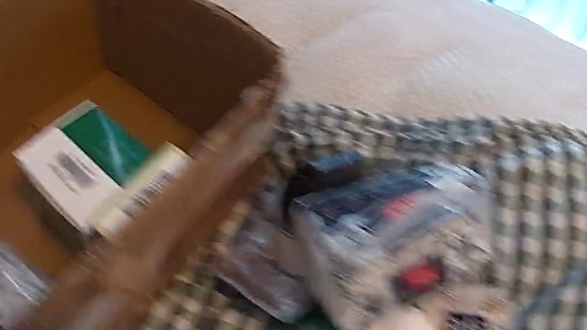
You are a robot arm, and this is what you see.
> Which side should I shove the plastic-wrapped pack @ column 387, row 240 from, left or right, so it slides out of the frame across the more distant side edge?
right
> If the image were mistakenly rotated a full 360 degrees, which side of centre would the plastic-wrapped pack land on, left or right?
right
